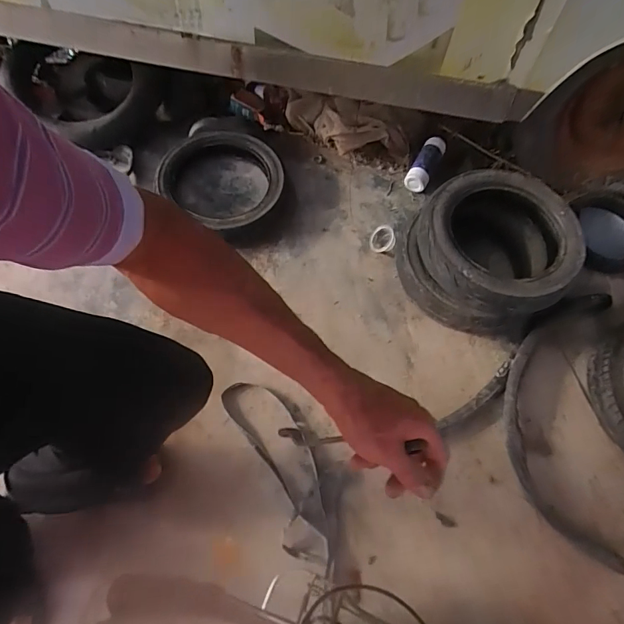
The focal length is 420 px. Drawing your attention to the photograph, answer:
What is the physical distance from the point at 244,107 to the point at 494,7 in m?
0.712

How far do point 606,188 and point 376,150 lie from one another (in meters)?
0.679

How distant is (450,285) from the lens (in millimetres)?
926

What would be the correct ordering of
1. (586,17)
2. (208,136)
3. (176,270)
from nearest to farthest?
1. (176,270)
2. (586,17)
3. (208,136)

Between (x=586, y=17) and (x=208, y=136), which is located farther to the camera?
(x=208, y=136)

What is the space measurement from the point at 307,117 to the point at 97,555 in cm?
125.1

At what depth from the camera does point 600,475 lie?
2.967 ft

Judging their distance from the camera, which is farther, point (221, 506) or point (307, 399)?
point (307, 399)

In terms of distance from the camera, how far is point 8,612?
27.99 inches

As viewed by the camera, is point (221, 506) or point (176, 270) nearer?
point (176, 270)

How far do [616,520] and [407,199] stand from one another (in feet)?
2.976

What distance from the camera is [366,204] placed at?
3.844ft

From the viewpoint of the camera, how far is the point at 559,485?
0.898 meters

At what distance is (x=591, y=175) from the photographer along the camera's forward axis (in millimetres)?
1204

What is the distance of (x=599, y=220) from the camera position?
47.83 inches

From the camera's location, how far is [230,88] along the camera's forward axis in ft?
3.915

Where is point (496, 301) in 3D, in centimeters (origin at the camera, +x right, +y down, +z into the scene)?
(40.5, -2.3, 91.1)

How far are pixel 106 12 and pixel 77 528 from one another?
3.631 feet

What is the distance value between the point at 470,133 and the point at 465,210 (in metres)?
0.370

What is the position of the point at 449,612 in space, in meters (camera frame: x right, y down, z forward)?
(0.251, 0.550, 0.762)

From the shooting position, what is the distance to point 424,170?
1.167m

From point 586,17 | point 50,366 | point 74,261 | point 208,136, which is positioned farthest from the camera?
point 208,136

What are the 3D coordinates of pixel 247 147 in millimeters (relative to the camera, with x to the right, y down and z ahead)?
(-181, -461, 1166)
